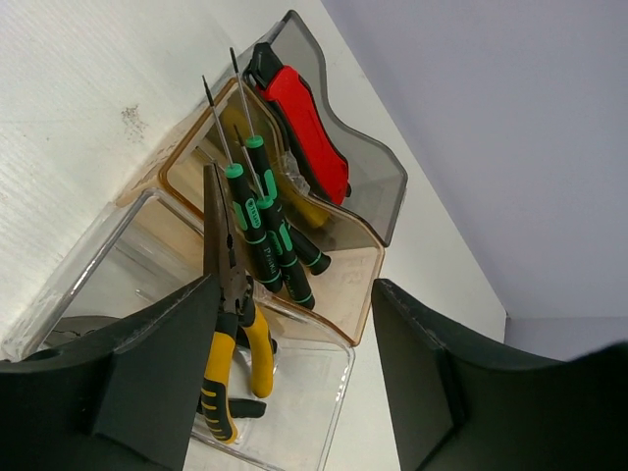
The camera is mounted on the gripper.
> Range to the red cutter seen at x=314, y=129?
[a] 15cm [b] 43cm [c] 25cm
[c] 25cm
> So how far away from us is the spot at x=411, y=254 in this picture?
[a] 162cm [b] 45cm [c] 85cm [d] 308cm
[b] 45cm
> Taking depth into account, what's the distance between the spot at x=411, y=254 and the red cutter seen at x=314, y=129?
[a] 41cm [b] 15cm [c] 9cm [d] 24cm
[d] 24cm
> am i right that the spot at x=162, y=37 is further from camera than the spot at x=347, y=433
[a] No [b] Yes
[a] No
